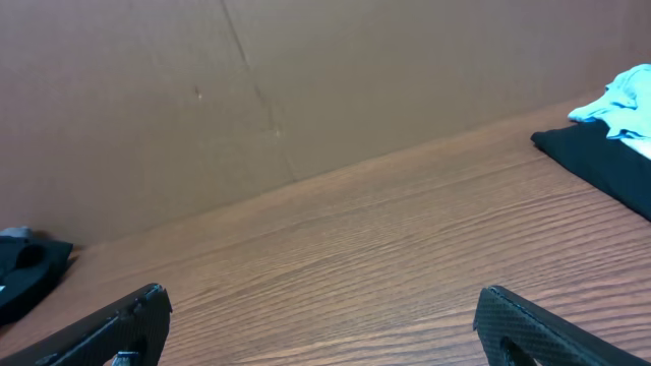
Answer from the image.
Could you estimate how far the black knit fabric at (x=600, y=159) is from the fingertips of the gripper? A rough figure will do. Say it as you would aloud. eighteen inches
